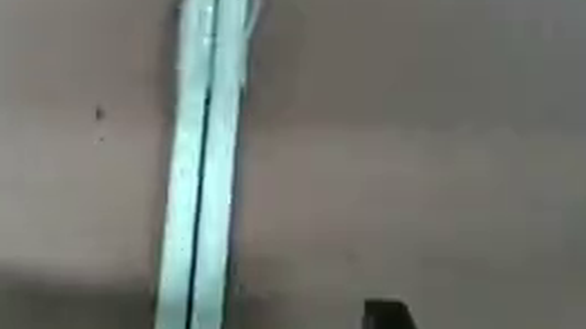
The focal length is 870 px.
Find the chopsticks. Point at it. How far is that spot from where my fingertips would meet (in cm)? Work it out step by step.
Where the fingertips would meet: pixel (161, 327), depth ~ 15.6 cm
Chopsticks: pixel (206, 168), depth ~ 16.9 cm
Forward = object depth - fingertip depth = 16.9 - 15.6 = 1.3 cm
Right of the fingertips ~ 0.8 cm
Down from the fingertips ~ -2.7 cm
Straight-line distance = sqrt(forward**2 + right**2 + down**2) = sqrt(1.3**2 + 0.8**2 + (-2.7)**2) = 3.1 cm
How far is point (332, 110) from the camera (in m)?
0.171
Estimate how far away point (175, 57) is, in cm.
16.9
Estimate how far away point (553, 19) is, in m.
0.171
